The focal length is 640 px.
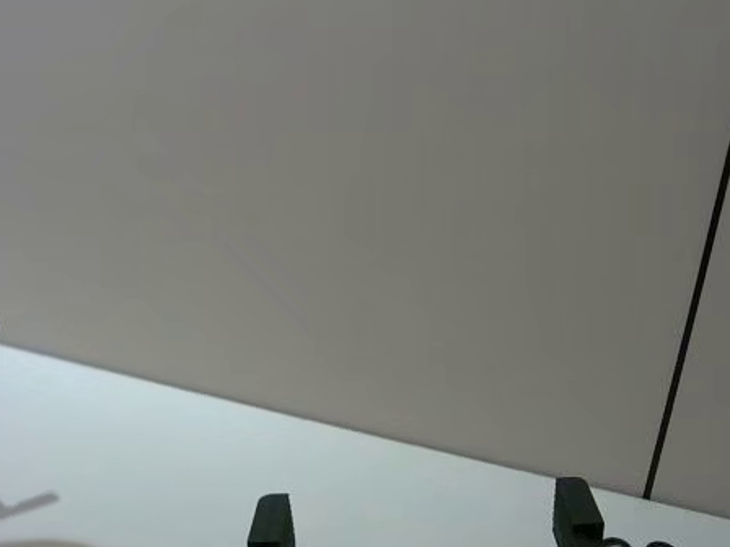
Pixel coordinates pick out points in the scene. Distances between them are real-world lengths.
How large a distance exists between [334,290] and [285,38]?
160 millimetres

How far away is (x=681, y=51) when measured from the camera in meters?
0.31

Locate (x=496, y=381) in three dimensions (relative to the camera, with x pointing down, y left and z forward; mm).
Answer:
(71, -85, 409)

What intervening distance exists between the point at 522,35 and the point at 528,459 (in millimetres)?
263

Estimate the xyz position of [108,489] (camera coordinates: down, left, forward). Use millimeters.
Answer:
(136, 161, 405)

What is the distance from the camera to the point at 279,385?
48.4cm

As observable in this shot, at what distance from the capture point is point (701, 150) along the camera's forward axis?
323mm

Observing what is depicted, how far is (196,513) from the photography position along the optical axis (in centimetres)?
38.3

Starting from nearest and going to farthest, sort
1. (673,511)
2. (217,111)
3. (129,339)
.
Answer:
(673,511)
(217,111)
(129,339)

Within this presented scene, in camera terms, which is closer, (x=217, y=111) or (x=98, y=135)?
(x=217, y=111)

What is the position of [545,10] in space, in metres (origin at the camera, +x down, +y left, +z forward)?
(-0.136, -0.093, 0.334)

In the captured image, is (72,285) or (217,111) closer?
(217,111)

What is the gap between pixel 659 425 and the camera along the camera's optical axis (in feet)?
1.23

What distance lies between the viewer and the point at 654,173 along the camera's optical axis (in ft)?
1.10

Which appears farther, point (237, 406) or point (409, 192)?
point (237, 406)

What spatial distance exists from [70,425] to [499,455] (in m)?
0.31

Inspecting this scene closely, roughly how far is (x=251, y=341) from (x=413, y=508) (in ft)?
0.57

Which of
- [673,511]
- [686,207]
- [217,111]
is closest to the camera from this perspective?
[686,207]

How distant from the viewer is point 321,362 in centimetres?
46.1

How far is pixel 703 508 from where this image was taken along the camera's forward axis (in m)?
0.38

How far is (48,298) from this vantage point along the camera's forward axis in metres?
0.55

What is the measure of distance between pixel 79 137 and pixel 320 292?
211mm

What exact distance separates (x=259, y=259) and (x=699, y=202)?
280mm
